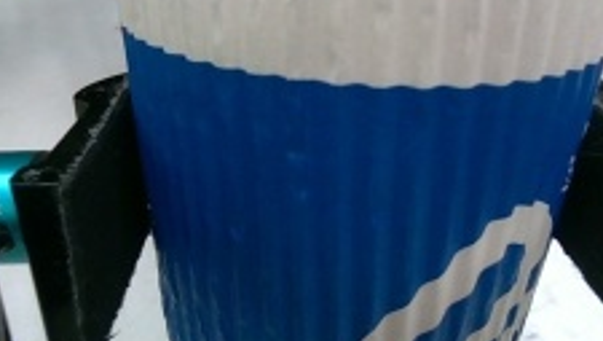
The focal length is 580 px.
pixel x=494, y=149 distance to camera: 7 centimeters
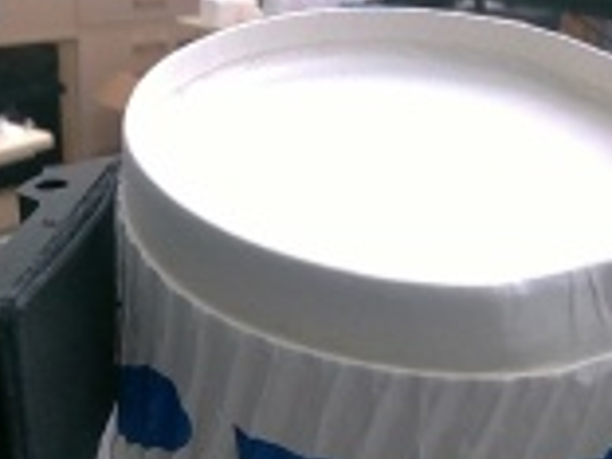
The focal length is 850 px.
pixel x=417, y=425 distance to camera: 7 centimeters
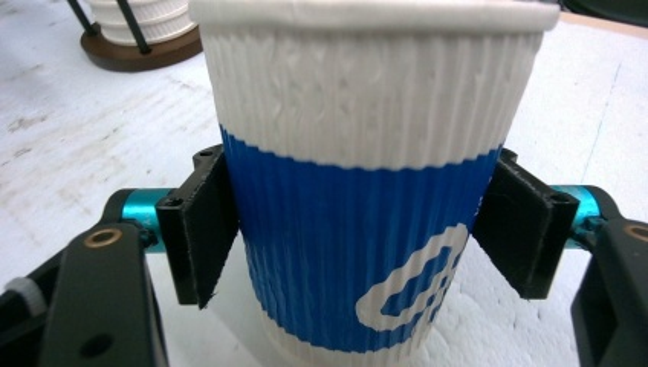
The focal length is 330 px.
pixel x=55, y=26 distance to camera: 30 centimeters
